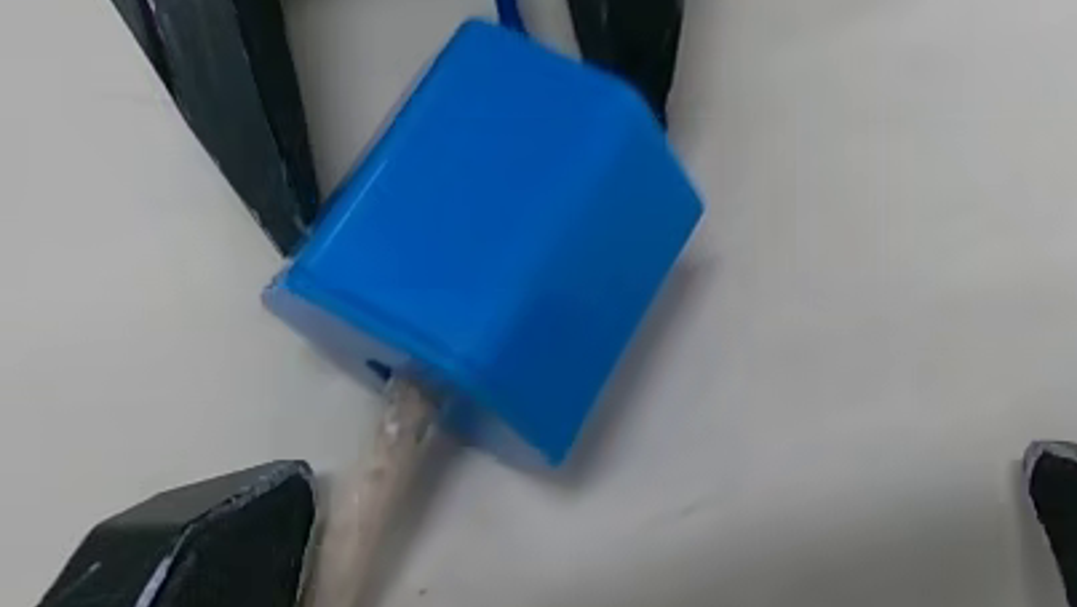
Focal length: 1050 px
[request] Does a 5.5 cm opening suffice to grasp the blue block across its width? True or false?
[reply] True.
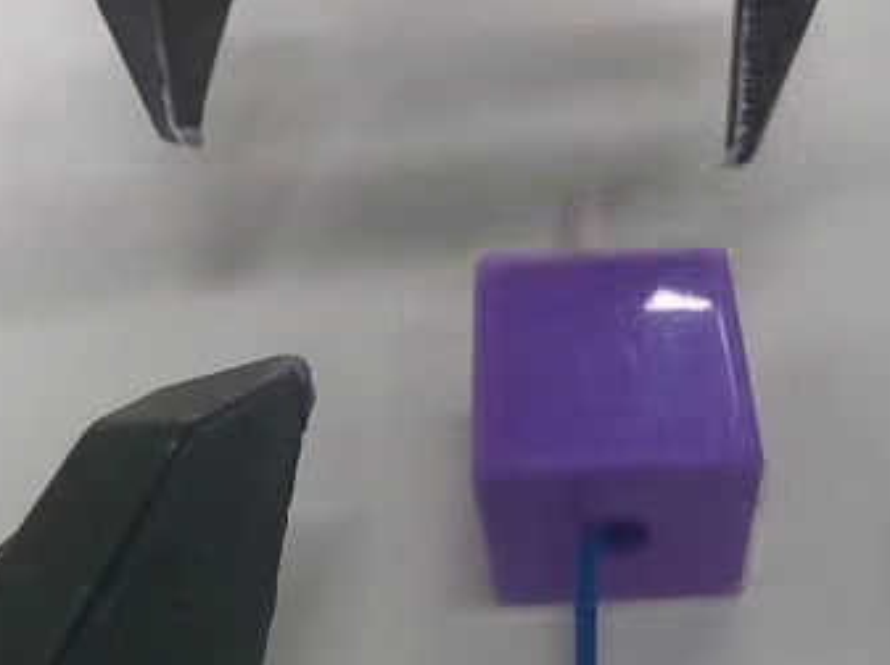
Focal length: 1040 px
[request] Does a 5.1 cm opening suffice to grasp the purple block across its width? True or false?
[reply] True.
